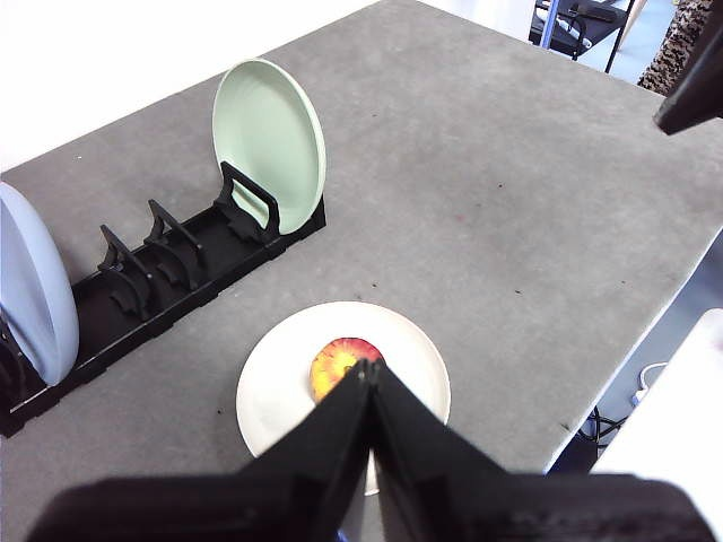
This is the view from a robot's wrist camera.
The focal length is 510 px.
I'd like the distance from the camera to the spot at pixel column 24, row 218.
41.4 cm
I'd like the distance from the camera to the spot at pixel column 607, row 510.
5.2 cm
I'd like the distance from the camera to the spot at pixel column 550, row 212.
68.0 cm
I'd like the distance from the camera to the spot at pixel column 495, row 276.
61.2 cm
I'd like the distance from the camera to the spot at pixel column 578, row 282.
60.4 cm
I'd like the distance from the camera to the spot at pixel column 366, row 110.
83.6 cm
